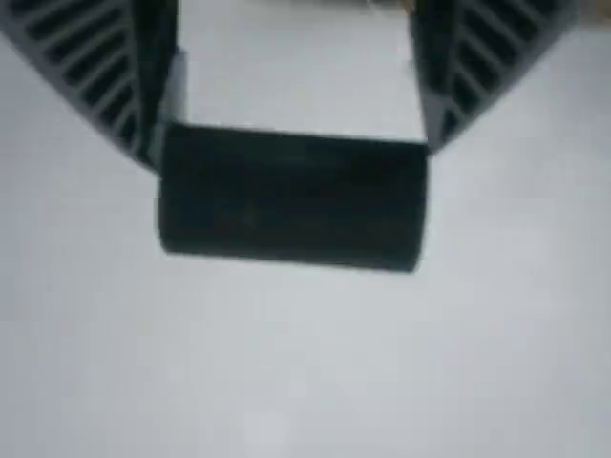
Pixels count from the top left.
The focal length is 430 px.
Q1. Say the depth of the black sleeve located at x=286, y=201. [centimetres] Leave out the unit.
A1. 9.9

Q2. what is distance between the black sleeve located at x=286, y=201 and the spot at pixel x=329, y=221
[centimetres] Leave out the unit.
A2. 1.1

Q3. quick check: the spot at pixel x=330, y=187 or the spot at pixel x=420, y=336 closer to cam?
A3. spot at pixel x=330, y=187

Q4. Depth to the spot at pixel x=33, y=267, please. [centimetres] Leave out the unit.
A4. 24.8

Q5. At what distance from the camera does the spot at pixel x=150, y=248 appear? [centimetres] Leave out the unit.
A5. 23.8

